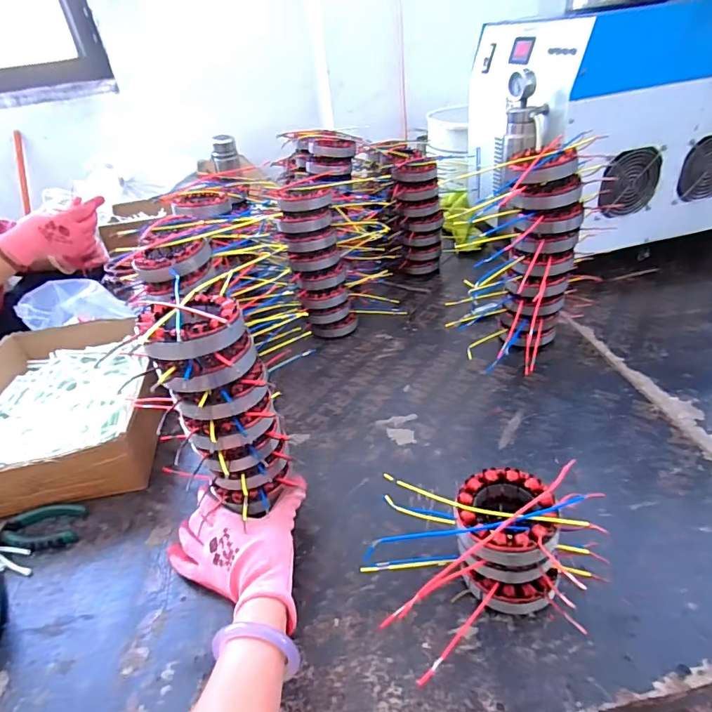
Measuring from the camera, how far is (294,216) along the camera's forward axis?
0.712m

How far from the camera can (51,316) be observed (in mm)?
765

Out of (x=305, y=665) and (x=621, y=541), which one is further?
(x=621, y=541)

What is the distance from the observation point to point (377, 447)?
1.953 feet

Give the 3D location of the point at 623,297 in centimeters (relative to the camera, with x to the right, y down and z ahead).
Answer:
(46.6, -10.2, 80.2)

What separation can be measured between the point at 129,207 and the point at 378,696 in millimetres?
1343

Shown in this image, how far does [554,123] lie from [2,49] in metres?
1.637

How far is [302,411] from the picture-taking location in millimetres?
667

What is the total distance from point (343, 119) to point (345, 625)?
4.822ft

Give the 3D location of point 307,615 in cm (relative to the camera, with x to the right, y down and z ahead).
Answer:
(-4.6, 24.3, 43.1)

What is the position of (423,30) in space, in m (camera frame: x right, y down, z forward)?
(0.196, -0.950, 1.343)

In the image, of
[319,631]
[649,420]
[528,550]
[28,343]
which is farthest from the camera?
[28,343]

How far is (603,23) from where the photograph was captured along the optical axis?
0.657 m

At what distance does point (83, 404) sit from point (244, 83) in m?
1.544

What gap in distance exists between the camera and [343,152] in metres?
0.830

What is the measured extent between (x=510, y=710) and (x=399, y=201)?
77.9 centimetres

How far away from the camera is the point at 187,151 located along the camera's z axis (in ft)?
5.999

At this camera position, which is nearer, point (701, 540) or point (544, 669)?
point (544, 669)

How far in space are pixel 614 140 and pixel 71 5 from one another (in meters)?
1.755

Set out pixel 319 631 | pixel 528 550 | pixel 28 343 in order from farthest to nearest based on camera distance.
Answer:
pixel 28 343 → pixel 319 631 → pixel 528 550

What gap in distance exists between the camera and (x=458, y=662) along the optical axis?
1.265 feet

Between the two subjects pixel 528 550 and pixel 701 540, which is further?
pixel 701 540

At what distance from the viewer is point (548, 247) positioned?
0.641 metres
